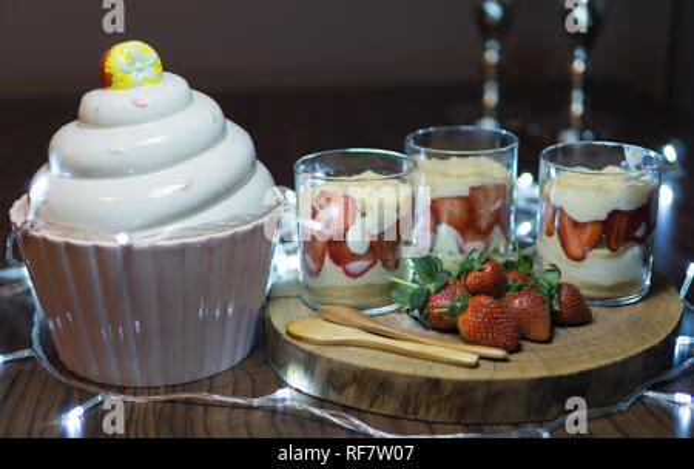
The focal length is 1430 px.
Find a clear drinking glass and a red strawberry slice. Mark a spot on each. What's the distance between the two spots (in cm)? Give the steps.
Clear drinking glass: pixel (353, 226), depth ≈ 90.6 cm
Red strawberry slice: pixel (577, 235), depth ≈ 93.1 cm
Gap across the image ≈ 14.6 cm
Depth gap = 93.1 - 90.6 = 2.5 cm
Distance = √(gap across the image² + depth gap²) = √(14.6² + 2.5²) = 14.8 cm
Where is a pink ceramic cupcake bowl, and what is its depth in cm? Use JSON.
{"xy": [151, 301], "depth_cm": 85.4}
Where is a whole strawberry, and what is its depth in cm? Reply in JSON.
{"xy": [563, 300], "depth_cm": 89.3}
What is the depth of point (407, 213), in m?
0.924
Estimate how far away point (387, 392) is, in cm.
83.8
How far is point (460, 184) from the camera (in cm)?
98.6
